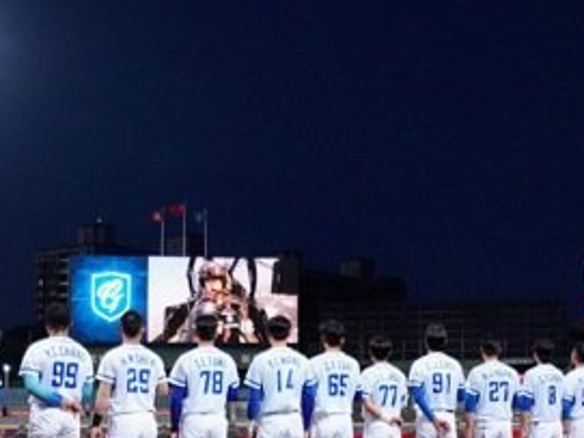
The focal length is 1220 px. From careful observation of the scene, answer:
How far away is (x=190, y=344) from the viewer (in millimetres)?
60196

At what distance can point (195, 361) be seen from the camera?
38.6 ft

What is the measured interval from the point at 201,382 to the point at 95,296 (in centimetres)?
4291

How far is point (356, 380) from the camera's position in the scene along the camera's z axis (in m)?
12.6

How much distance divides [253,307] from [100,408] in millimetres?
42341

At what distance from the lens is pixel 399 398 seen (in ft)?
42.5

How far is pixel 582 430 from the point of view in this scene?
13.9 metres

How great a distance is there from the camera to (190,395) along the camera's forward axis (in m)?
11.7

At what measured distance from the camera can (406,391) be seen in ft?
42.5

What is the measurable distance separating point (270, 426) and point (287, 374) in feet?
1.85

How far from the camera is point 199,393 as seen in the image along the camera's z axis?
1172 cm

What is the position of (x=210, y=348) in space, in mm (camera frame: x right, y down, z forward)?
(-776, 1258, 11941)

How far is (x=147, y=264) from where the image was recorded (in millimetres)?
54327

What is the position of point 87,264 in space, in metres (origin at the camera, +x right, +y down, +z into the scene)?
(-8.75, 1.99, 54.03)

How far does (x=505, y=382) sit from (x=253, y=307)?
134 feet

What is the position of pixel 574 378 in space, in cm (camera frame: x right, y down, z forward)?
(329, 187, 1390)

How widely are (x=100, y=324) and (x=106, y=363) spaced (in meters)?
43.2

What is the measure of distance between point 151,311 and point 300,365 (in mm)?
42689
